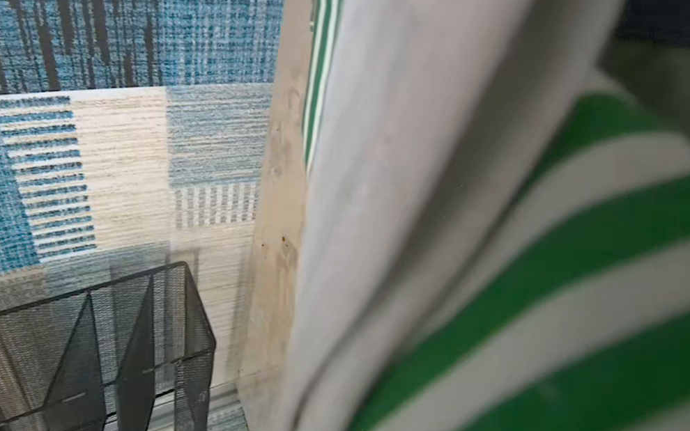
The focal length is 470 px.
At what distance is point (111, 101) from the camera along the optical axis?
16.88 inches

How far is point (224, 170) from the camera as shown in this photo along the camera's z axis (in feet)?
1.787

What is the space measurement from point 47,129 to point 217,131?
163mm

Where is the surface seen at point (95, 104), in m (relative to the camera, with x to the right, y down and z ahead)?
(-0.236, -0.099, 0.423)

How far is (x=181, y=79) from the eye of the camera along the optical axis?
1.451ft

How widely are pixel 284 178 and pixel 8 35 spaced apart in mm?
262

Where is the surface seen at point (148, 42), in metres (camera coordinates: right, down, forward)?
(-0.178, -0.147, 0.404)

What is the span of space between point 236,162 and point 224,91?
0.313 ft

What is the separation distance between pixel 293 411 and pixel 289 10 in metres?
0.382

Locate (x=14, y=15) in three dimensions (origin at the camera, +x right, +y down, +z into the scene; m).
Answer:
(-0.261, -0.147, 0.343)

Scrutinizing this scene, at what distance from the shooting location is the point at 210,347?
535 mm

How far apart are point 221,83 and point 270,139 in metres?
0.074

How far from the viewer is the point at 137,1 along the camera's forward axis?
1.228 feet

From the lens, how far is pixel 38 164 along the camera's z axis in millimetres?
441

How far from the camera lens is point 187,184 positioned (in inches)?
21.24

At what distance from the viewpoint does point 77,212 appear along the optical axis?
1.642 ft

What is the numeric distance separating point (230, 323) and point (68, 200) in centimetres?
36.1

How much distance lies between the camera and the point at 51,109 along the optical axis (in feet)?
1.340
